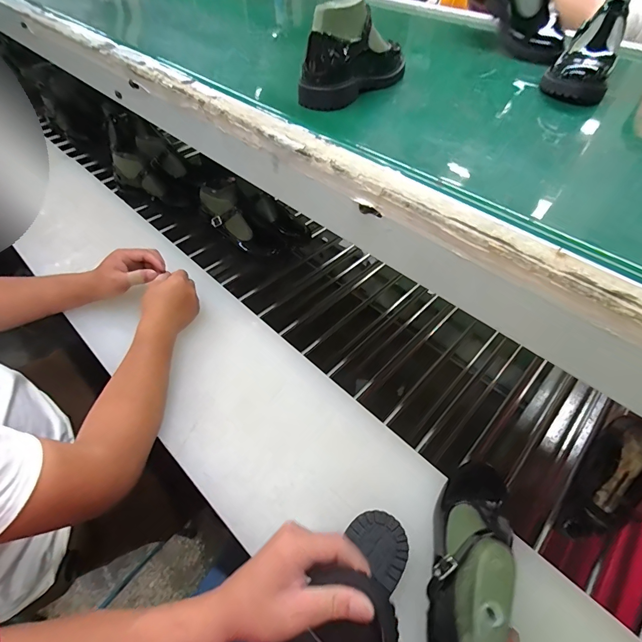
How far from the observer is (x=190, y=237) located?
2.947 feet

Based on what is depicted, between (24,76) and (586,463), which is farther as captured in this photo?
(24,76)

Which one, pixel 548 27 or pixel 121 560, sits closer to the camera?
pixel 548 27

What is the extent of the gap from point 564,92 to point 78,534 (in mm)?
948

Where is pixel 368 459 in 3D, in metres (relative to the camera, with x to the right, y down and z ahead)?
(0.066, 0.195, 0.522)

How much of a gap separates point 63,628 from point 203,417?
0.247 metres

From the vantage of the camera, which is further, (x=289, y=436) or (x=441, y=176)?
(x=289, y=436)

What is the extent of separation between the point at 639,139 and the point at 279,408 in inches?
50.86

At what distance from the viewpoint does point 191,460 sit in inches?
19.50

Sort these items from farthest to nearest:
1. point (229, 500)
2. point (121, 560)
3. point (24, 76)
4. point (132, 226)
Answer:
point (24, 76) → point (121, 560) → point (132, 226) → point (229, 500)

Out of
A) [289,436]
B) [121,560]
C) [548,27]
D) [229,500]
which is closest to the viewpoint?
[229,500]

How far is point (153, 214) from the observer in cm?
98.4

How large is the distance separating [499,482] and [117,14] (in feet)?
8.746

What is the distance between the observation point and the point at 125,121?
1.101 meters

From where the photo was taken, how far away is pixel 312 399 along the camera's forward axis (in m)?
0.572

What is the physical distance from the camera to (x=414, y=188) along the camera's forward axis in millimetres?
366

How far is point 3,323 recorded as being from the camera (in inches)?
24.61

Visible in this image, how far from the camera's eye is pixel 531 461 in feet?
2.568

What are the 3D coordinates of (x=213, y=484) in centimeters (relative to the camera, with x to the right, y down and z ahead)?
(-13.9, 21.1, 48.1)

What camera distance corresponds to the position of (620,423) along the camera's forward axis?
22.78 inches

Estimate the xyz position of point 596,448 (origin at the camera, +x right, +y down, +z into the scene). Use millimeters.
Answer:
(419, 194, 566)

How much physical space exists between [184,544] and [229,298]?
32.28 inches

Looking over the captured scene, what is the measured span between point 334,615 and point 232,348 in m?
0.395
